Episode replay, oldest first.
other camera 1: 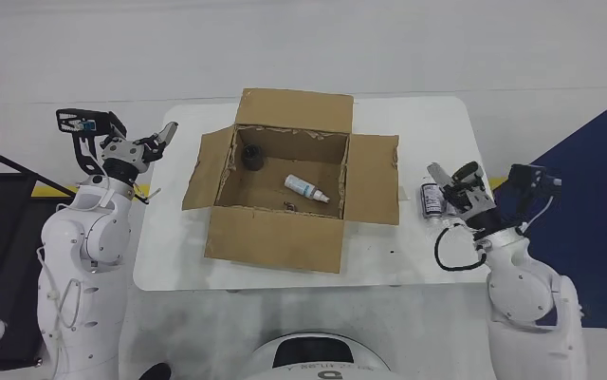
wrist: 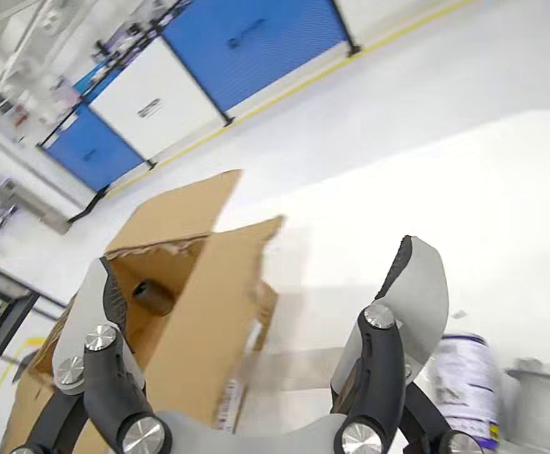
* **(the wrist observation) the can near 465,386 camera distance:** 0.23 meters
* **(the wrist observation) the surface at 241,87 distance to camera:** 3.05 meters
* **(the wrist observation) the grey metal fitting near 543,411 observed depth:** 0.20 meters
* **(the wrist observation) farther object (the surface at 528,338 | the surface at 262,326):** the surface at 262,326
